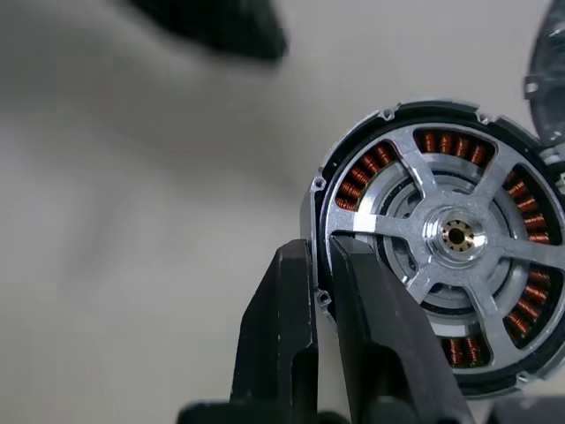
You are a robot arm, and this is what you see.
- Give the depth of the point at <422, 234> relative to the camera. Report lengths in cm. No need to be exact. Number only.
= 10
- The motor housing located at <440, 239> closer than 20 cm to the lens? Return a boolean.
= true
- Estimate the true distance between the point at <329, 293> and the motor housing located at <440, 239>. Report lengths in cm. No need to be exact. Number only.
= 3
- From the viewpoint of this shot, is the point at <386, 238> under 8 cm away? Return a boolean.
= false
